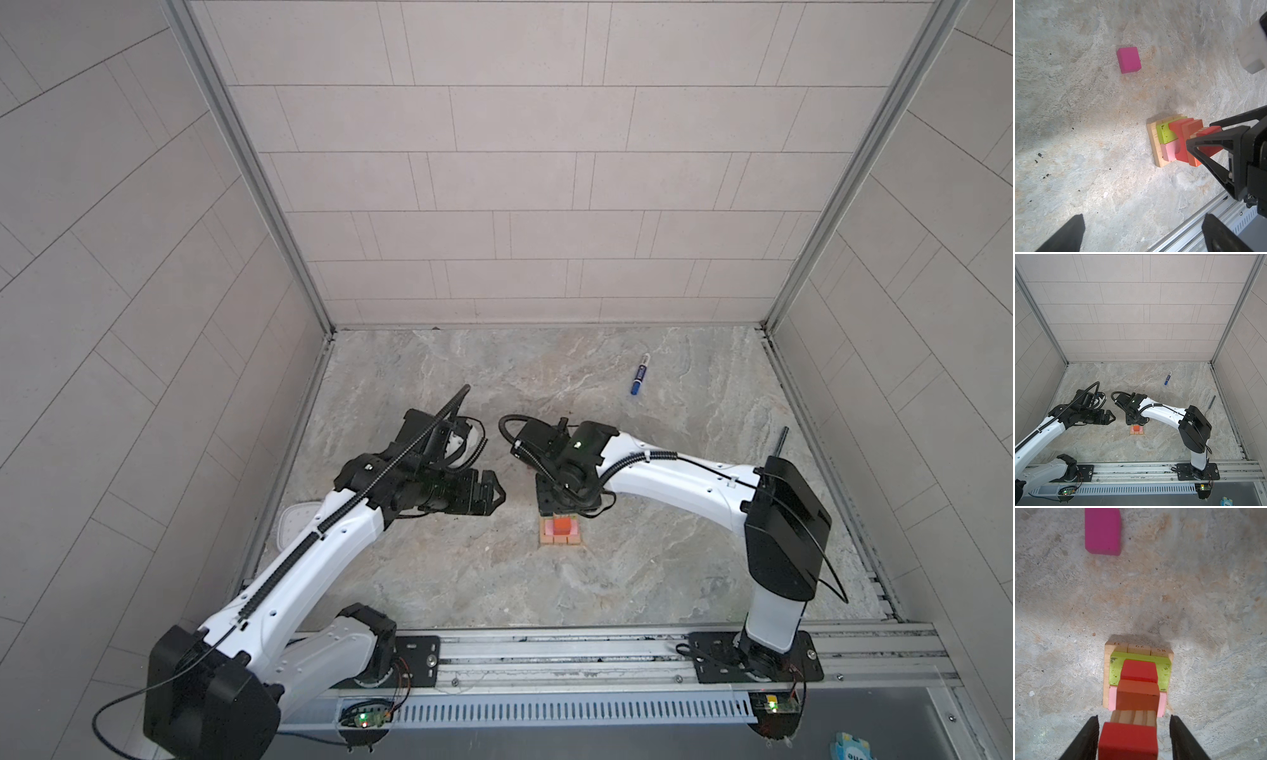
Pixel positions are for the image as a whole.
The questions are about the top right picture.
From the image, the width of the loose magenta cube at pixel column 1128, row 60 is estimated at 3 cm.
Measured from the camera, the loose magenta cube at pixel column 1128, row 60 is 22 cm away.
